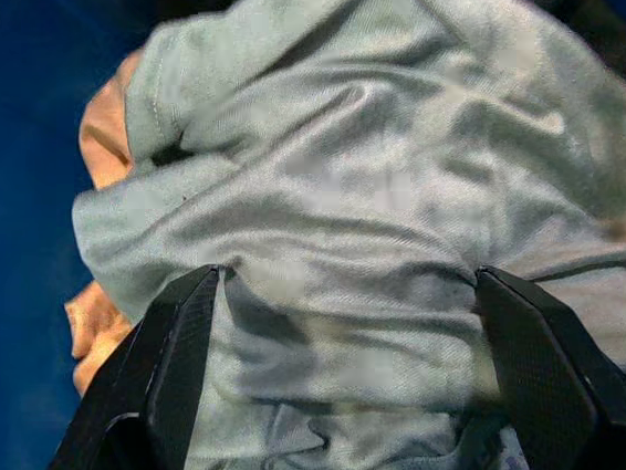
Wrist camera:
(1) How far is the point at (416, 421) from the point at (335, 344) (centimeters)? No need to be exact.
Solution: 3 centimeters
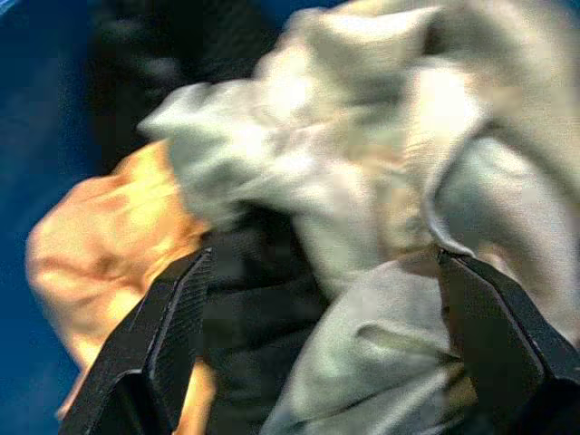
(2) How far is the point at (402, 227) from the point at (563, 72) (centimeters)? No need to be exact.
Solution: 6 centimeters
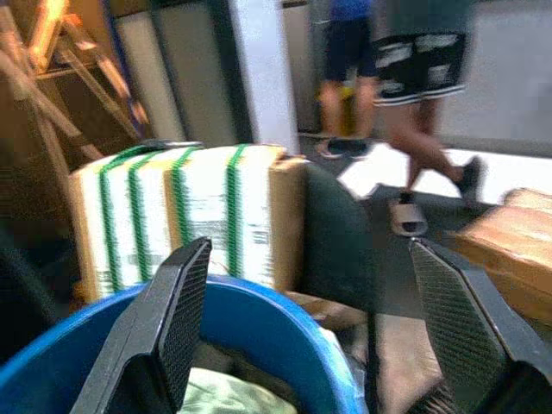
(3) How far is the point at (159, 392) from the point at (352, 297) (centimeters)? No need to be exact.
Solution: 37 centimeters
